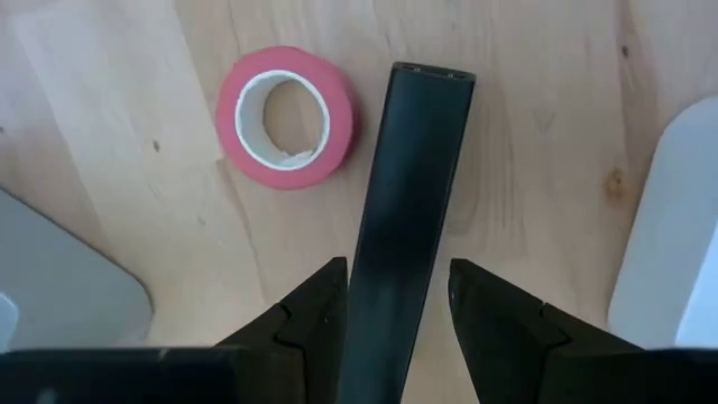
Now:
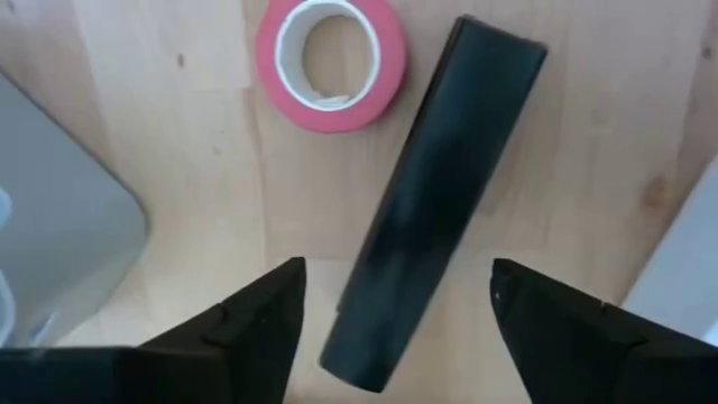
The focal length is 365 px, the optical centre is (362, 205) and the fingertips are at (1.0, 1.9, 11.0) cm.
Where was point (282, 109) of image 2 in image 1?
[251, 175]
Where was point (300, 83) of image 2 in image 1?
[265, 148]
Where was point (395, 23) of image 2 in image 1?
[338, 79]
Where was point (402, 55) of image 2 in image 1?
[349, 107]
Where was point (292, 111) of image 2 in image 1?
[261, 175]
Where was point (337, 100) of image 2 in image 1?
[302, 156]
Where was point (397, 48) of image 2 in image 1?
[343, 102]
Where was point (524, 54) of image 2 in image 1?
[453, 89]
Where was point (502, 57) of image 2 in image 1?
[434, 95]
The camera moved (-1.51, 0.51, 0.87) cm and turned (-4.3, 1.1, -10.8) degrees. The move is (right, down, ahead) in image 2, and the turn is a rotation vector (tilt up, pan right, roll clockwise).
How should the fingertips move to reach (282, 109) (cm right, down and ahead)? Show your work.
In image 1: (251, 175)
Lens distortion: small
Without the rotation = (251, 175) rotated by (4.3, -1.1, 10.8) degrees = (252, 126)
Shift in x = 252 − 282 = -30 px
Pixels from centre = 252 − 362 = -110 px
Depth = (focal length × move right − pixels from centre × move ahead) / shift = (365 × (-1.51) − (-110) × 0.87) / (-30) = (-551.15 − (-95.7)) / (-30) = -455.45 / (-30) = 15.2 cm
Right of the camera = (x − centre x) × depth / focal length = (282 − 362) × 15.2 / 365 = -3.3 cm
Down from the camera = (y − centre y) × depth / focal length = (109 − 205) × 15.2 / 365 = -4.0 cm
From the fingertips = (right, down, depth) − fingertips = (-3.3, -4.0, 15.2) − (1.0, 1.9, 11.0) = (-4.3, -5.9, 4.2) cm
Is that point where the fingertips would close? no
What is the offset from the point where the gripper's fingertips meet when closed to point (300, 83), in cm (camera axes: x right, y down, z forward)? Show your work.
In image 1: (265, 148)
Lens distortion: small
Without the rotation = (265, 148) rotated by (4.3, -1.1, 10.8) degrees = (271, 101)
Shift in x = 271 − 300 = -29 px
Pixels from centre = 271 − 362 = -91 px
Depth = (focal length × move right − pixels from centre × move ahead) / shift = (365 × (-1.51) − (-91) × 0.87) / (-29) = (-551.15 − (-79.17)) / (-29) = -471.98 / (-29) = 16.3 cm
Right of the camera = (x − centre x) × depth / focal length = (300 − 362) × 16.3 / 365 = -2.8 cm
Down from the camera = (y − centre y) × depth / focal length = (83 − 205) × 16.3 / 365 = -5.4 cm
From the fingertips = (right, down, depth) − fingertips = (-2.8, -5.4, 16.3) − (1.0, 1.9, 11.0) = (-3.8, -7.3, 5.3) cm
Is that point where the fingertips would close? no
